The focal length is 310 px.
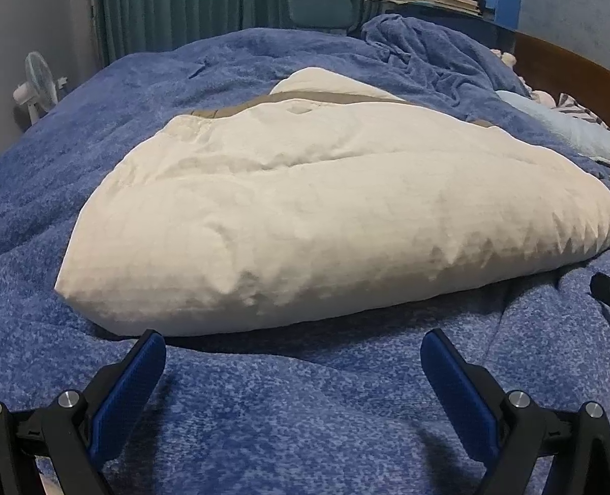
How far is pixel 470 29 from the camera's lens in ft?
3.707

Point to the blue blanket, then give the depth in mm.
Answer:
[276,434], 101 mm

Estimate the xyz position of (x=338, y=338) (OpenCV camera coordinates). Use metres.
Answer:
(0.020, 0.054, 0.179)

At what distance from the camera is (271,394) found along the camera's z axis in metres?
0.122

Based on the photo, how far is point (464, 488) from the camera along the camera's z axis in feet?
0.272

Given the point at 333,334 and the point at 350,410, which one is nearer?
the point at 350,410

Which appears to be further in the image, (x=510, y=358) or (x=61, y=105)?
(x=61, y=105)

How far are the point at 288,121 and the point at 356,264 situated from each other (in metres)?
0.168

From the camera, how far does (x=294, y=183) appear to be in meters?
0.182

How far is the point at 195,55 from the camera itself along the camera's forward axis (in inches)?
31.92

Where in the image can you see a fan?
(37, 89)

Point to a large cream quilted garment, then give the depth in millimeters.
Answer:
(337, 216), 162 millimeters

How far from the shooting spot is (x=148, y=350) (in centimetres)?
9.8

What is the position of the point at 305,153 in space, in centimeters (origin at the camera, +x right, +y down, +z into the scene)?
(0.0, -6.8, 21.9)

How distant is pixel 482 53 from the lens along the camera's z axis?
2.596 feet

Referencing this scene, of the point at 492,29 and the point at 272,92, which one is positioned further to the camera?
the point at 492,29

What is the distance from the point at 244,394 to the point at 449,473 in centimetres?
9.2

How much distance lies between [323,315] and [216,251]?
6.6 cm

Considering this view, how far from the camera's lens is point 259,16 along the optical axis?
1776 mm

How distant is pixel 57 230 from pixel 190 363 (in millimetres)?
234
